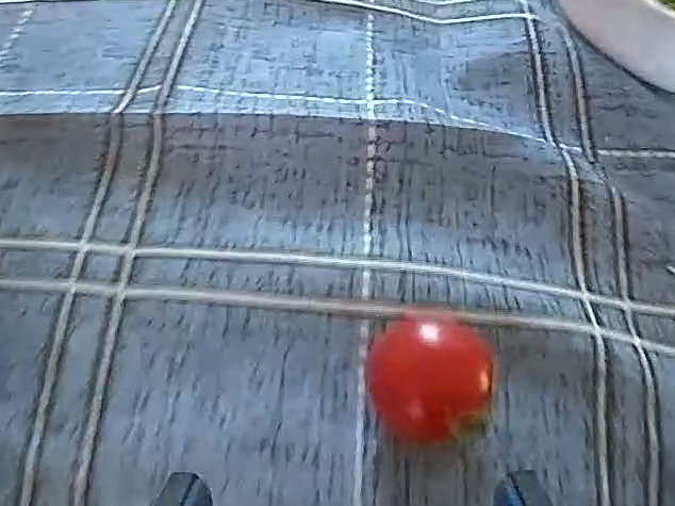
Input: Determine whether the red tomato at pixel <429, 374> is narrower than 3 inches.
Output: Yes.
Input: Distance from camera: which is greater, the plaid-covered tabletop at pixel <278, 67> or the red tomato at pixel <429, 374>?
Output: plaid-covered tabletop
